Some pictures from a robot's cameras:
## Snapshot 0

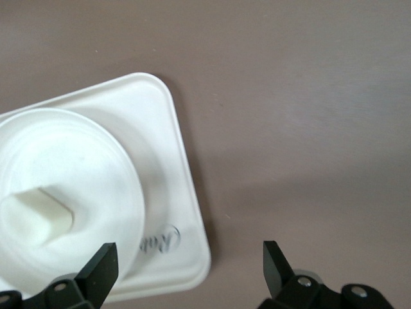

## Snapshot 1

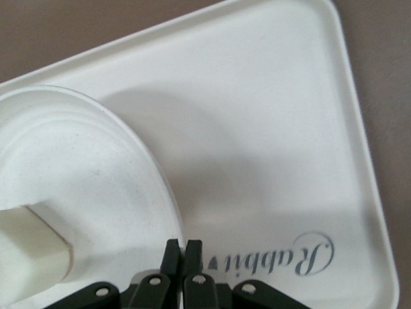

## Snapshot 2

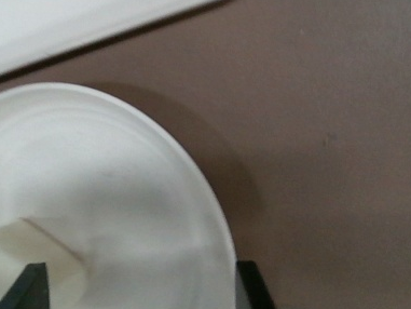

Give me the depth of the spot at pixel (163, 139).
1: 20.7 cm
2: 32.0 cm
1
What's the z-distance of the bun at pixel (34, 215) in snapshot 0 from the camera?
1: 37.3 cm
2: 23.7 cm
2
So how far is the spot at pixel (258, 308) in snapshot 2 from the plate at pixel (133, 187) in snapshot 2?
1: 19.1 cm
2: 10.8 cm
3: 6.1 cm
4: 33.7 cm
2
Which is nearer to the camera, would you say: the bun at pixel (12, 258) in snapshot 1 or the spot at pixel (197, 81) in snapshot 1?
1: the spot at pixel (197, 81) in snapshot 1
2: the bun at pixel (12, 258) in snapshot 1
2
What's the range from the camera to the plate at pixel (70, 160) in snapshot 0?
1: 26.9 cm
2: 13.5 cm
1
